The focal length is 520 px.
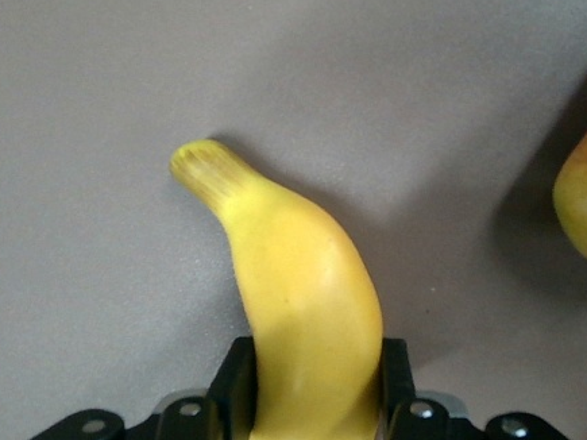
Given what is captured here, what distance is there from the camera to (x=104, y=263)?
19.0 centimetres

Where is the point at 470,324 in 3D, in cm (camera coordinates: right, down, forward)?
(5.7, 3.4, 16.6)

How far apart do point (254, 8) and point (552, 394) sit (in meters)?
0.158

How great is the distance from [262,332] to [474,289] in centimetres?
6.8

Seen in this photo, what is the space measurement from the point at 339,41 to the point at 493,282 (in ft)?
0.301

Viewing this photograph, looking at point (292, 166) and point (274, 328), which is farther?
point (292, 166)

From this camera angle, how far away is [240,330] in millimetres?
183

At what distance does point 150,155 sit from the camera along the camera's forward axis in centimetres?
18.2

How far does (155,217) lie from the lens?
184mm

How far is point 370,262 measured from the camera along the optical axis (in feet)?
0.559

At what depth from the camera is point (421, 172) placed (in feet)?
0.536

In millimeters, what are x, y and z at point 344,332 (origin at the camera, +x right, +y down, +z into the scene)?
(14, 31, 145)

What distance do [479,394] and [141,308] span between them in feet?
0.387

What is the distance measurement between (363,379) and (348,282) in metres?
0.027

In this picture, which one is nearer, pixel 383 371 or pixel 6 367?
pixel 383 371

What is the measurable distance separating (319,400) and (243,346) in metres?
0.028

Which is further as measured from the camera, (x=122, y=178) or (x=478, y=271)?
(x=122, y=178)

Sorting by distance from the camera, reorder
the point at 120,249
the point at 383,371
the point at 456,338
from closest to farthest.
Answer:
the point at 383,371 < the point at 456,338 < the point at 120,249

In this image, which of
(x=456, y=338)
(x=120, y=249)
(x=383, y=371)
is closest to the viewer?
(x=383, y=371)

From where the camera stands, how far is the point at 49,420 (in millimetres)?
202

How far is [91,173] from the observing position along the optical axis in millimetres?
187

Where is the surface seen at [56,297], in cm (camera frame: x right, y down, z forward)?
(-8.3, 2.7, 19.5)

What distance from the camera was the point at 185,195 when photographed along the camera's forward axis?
181 millimetres
